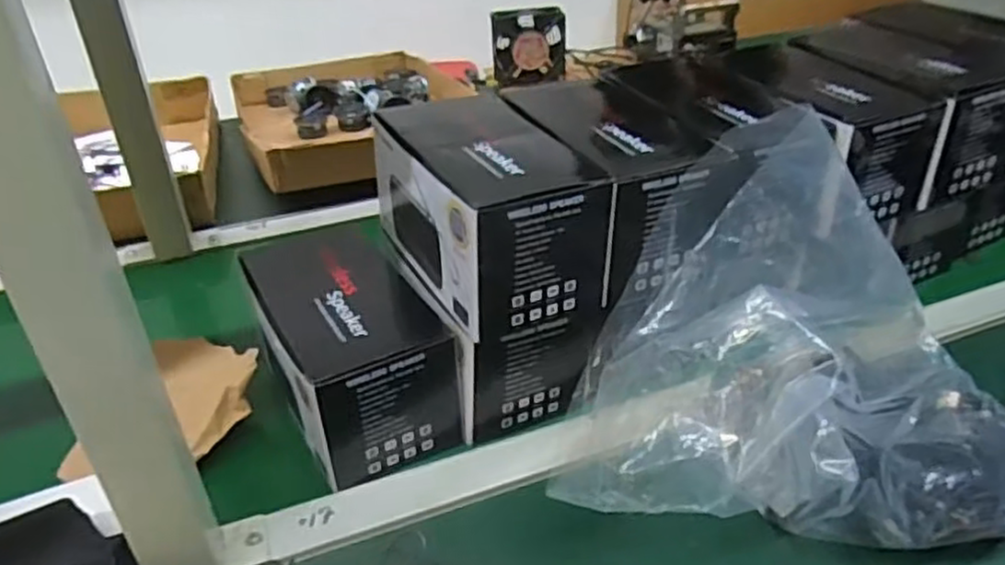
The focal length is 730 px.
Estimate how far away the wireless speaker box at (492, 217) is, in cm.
55.0
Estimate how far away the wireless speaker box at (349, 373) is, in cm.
56.8
